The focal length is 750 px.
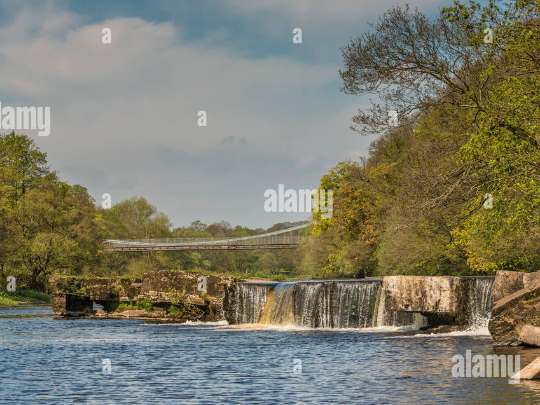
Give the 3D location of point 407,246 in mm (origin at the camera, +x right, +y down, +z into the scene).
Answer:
(7383, 2356, 40190)

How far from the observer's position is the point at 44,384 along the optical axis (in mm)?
15107

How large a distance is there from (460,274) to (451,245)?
11.2 feet

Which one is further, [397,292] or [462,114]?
[462,114]

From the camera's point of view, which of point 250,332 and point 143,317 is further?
point 143,317

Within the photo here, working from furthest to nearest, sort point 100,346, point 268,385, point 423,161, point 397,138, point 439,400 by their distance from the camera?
point 397,138 > point 423,161 > point 100,346 > point 268,385 > point 439,400

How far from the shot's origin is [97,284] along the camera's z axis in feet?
125

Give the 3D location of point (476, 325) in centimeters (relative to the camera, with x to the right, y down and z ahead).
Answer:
(702, 417, 2524)

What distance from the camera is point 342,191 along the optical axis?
55.5 metres

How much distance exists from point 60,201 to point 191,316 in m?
34.6

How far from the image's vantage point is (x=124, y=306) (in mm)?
38100

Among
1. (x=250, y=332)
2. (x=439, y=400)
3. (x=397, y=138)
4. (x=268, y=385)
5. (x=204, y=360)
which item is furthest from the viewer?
(x=397, y=138)

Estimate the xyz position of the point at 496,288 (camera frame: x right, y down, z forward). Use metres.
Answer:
(6.87, 2.62, 22.56)

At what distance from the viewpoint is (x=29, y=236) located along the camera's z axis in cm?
6346

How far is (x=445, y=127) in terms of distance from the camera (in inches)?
1400

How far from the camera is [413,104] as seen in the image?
29.1 meters

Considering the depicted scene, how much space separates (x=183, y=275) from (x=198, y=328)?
16.0 feet

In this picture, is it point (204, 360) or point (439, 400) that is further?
point (204, 360)

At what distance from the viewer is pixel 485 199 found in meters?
23.4

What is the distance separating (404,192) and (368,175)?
71.6 feet

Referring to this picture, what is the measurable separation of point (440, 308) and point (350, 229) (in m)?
28.9

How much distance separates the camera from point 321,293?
2994cm

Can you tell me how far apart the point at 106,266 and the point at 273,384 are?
2459 inches
